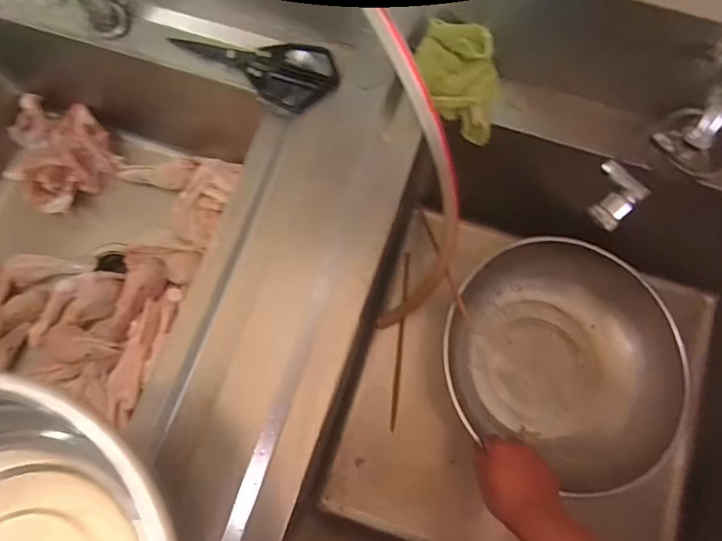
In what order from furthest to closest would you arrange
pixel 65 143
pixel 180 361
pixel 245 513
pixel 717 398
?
pixel 65 143
pixel 717 398
pixel 180 361
pixel 245 513

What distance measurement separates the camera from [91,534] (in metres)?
0.437

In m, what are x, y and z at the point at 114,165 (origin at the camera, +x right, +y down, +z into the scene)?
(-0.425, -0.182, 0.843)

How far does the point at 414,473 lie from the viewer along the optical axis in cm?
73.1

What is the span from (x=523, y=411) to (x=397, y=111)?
19.27 inches

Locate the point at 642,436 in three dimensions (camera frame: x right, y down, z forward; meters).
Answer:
(0.399, 0.235, 0.686)

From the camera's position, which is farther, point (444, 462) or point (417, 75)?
point (444, 462)

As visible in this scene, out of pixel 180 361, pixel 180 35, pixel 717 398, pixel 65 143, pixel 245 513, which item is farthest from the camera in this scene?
pixel 65 143

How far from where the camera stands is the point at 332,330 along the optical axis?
48.7 cm

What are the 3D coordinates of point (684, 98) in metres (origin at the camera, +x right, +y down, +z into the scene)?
(0.327, -0.174, 0.490)

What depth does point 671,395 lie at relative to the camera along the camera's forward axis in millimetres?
673

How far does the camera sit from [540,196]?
28.13 inches

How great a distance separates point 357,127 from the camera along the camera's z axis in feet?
1.782

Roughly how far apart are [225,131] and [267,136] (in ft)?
0.921

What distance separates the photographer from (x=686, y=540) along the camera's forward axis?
712 mm

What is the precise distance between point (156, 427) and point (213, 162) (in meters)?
0.448

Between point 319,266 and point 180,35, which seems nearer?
point 319,266

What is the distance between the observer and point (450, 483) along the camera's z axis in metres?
0.721

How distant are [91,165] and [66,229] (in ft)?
0.543

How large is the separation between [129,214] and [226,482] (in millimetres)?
683

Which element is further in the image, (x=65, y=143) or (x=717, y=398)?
(x=65, y=143)

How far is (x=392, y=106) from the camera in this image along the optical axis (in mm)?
542

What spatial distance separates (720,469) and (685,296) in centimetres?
26.9
